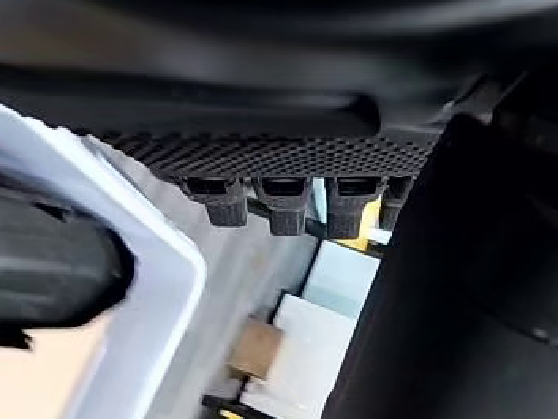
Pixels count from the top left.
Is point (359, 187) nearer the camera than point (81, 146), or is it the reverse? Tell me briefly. That would be point (359, 187).
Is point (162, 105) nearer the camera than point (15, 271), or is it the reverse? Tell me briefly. That would be point (162, 105).
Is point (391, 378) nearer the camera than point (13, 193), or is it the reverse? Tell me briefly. That would be point (391, 378).
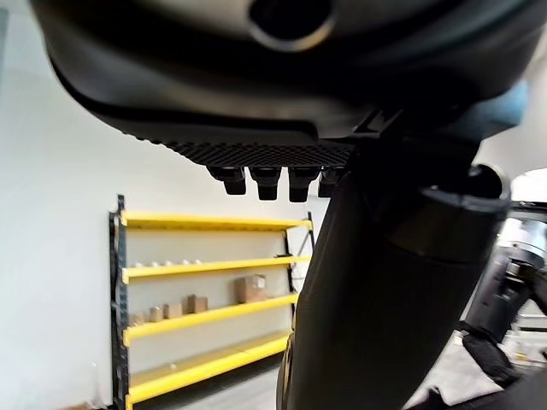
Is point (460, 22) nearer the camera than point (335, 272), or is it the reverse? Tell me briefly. That would be point (460, 22).
